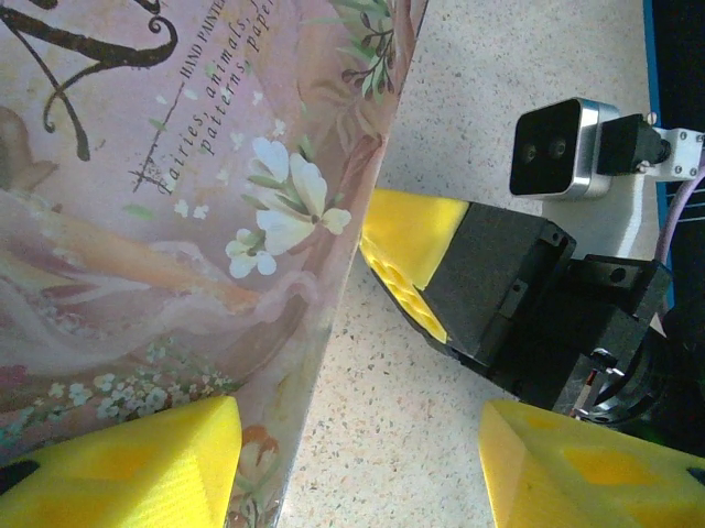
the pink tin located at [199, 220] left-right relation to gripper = Left.
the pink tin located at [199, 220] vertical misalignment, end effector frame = Up by 3.9 centimeters.
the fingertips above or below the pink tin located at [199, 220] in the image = Below.
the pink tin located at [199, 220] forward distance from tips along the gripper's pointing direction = 1.9 centimeters.
